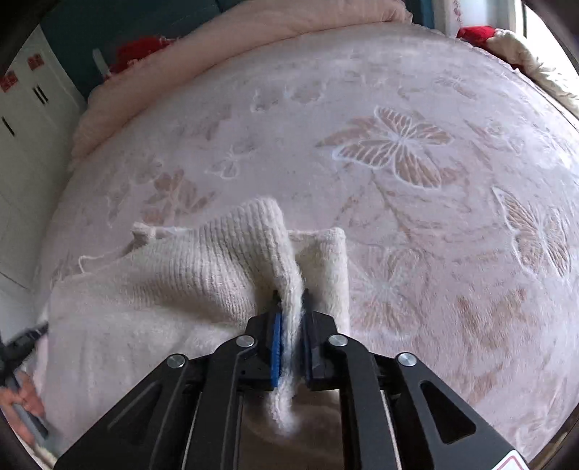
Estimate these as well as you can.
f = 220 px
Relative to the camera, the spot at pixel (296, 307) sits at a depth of 10.9 cm.
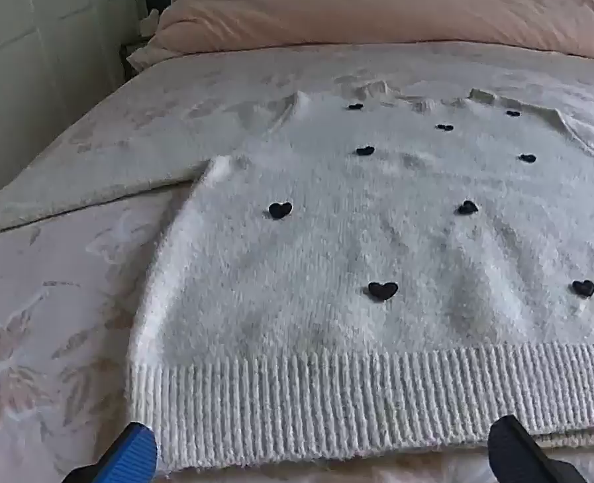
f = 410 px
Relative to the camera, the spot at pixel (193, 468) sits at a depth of 19.0 cm.
